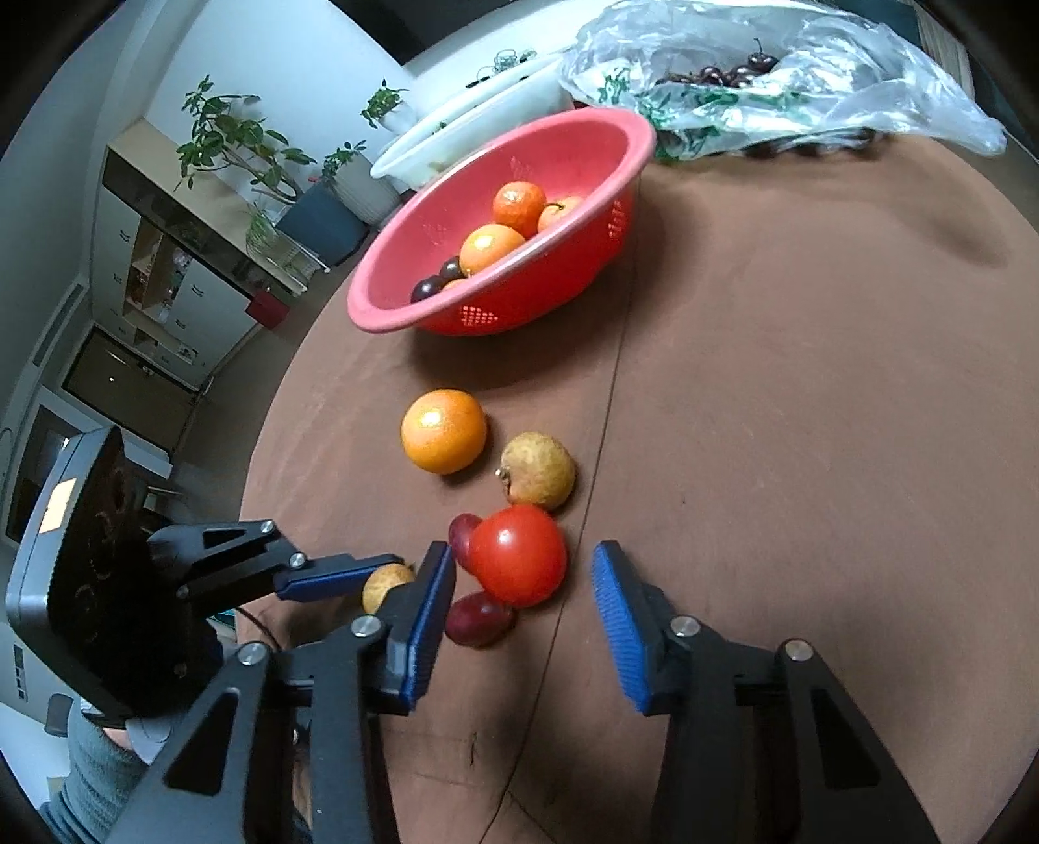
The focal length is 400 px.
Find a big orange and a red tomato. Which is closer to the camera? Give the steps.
Big orange: pixel (445, 426), depth: about 15.4 cm
Red tomato: pixel (517, 549), depth: about 11.4 cm
Depths: 11.4 < 15.4
Closer: red tomato
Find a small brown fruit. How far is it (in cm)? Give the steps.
Position in the image: (539, 470)
Endpoints: (500, 463), (574, 477)
Size in pixels = sqrt((574 - 500)^2 + (477 - 463)^2) = 75 px
True size: about 2.6 cm
Depth = focal length * true size / size in pixels = 400 * 2.6 / 75 = 13.9 cm
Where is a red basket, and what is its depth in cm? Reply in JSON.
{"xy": [589, 153], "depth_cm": 19.3}
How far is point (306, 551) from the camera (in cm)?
22.5
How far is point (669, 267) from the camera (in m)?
0.166
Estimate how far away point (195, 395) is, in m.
3.650
